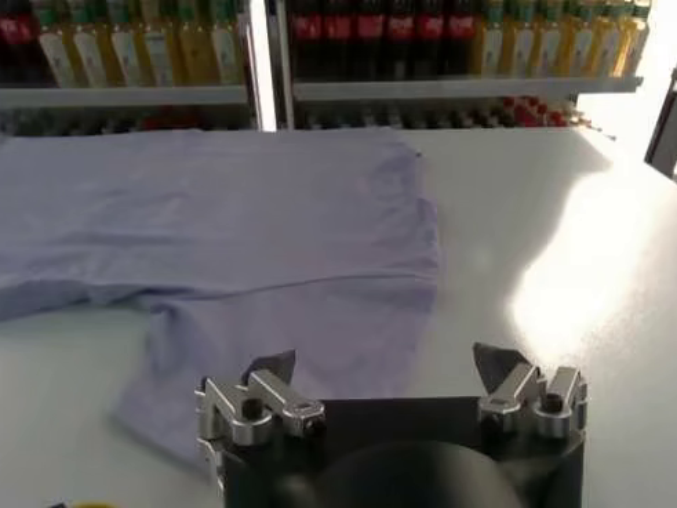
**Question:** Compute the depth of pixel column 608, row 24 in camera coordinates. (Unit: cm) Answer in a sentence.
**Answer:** It's about 103.1 cm away.

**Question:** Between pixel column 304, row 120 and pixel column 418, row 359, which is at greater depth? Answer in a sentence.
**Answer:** Pixel column 304, row 120 sits farther back.

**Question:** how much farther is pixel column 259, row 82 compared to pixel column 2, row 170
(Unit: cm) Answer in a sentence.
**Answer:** It's 44.4 cm farther away.

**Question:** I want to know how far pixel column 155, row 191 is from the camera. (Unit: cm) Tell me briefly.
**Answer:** 48.7 cm.

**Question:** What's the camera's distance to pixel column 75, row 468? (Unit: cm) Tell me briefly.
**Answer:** Estimated at 24.0 cm.

